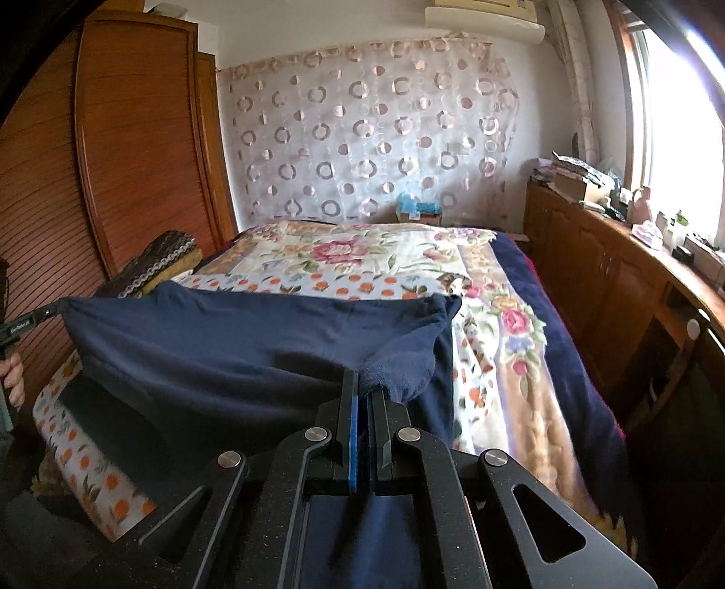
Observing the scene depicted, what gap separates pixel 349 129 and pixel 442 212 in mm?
913

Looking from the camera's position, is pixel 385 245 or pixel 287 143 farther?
pixel 287 143

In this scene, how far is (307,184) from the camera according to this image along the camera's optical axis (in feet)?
6.472

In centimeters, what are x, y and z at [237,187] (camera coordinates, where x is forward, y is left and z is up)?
(204.1, 104.0, 102.8)

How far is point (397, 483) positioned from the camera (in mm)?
67

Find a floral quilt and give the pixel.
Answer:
(363, 253)

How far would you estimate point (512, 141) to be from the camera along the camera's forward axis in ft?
5.108

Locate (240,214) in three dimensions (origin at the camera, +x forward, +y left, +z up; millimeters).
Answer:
(2183, 1050, 831)

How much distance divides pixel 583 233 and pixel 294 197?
1.995 m

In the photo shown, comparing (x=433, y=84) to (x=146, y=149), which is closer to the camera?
(x=146, y=149)

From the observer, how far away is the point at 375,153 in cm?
178.5

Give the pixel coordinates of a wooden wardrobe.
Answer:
(136, 149)

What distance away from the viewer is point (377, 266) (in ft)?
3.644

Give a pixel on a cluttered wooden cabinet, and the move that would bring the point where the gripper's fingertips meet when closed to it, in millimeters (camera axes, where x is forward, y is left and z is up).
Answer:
(603,267), offset (839, -1146, 243)

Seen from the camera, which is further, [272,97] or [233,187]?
[233,187]

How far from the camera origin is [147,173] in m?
0.756

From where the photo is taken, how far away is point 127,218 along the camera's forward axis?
70.6cm

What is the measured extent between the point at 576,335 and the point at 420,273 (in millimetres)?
971

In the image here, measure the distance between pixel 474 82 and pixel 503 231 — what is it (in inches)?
45.58

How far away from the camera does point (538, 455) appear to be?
41.5 cm
